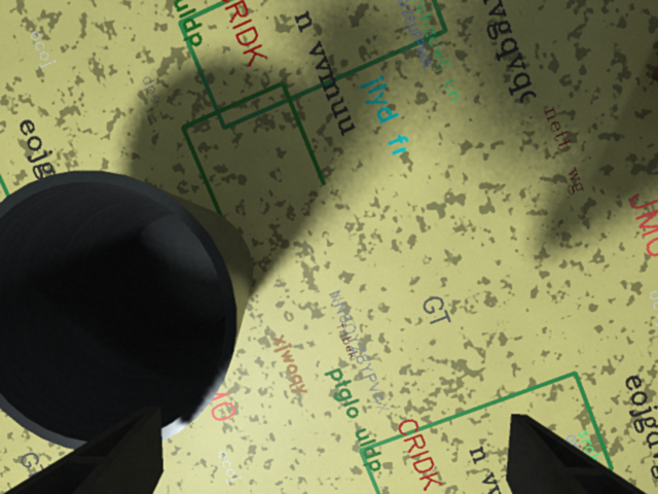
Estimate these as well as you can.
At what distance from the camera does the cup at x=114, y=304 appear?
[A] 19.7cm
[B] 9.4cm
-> A
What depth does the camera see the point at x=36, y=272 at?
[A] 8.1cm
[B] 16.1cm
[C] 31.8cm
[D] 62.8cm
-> B
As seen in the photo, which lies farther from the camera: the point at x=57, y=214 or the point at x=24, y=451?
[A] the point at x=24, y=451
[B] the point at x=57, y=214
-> A
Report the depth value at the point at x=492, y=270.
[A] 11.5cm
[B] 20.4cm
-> B
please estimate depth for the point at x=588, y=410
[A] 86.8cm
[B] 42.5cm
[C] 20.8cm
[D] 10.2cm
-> C
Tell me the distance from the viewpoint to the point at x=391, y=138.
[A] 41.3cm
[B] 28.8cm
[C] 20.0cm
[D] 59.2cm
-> C
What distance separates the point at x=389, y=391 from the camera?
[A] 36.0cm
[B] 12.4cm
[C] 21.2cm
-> C
